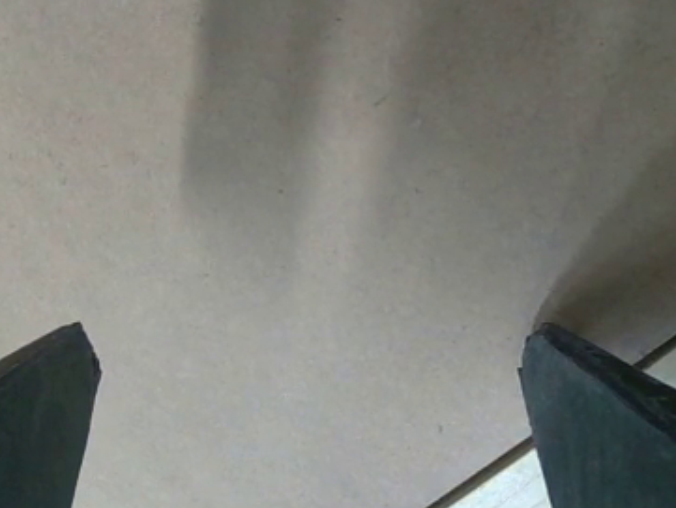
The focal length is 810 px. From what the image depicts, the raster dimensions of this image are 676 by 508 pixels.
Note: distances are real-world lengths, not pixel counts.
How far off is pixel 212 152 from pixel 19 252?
0.081 metres

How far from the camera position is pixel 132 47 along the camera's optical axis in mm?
169

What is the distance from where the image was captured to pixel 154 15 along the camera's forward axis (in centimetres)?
16.2

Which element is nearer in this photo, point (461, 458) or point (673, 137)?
point (673, 137)

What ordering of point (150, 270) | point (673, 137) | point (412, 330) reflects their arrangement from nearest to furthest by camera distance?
1. point (673, 137)
2. point (412, 330)
3. point (150, 270)

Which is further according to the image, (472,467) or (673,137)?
(472,467)

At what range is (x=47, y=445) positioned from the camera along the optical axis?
0.396ft

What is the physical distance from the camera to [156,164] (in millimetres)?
183

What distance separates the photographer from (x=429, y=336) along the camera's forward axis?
0.173 meters

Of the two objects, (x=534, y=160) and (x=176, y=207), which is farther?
(x=176, y=207)

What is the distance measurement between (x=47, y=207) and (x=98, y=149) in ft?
0.096

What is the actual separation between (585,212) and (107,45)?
10.4cm

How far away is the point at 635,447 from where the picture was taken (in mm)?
99

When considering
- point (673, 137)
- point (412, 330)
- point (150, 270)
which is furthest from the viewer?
point (150, 270)

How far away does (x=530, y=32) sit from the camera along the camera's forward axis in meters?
0.132

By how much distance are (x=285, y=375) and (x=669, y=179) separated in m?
0.103

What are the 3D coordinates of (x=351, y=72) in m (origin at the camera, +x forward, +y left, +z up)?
(0.150, -0.002, 0.034)

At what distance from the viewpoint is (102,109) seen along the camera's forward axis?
0.182 m

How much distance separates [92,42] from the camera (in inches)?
6.79

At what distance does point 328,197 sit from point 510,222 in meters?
0.037

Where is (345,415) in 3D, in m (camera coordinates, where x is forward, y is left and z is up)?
(0.197, -0.002, -0.039)

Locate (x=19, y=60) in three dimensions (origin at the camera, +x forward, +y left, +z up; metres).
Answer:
(0.185, 0.074, 0.045)

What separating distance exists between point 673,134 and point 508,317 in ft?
0.162
